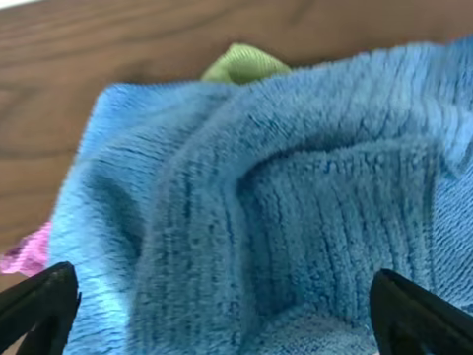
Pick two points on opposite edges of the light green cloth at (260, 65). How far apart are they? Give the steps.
Actual span ≈ 4.4 cm
Edge pixels: (215, 61), (290, 69)
Span in the image = √((290 − 215)² + (69 − 61)²) = 75 px
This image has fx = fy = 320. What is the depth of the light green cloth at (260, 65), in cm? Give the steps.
Distance from the camera = focal length × actual span / span in the image = 320 × 4.4 / 75 = 18.8 cm
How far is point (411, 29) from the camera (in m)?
0.199
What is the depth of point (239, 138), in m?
0.131
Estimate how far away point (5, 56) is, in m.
0.210
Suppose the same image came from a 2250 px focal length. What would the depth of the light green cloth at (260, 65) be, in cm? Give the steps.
Distance from the camera = focal length × actual span / span in the image = 2250 × 4.4 / 75 = 132.0 cm
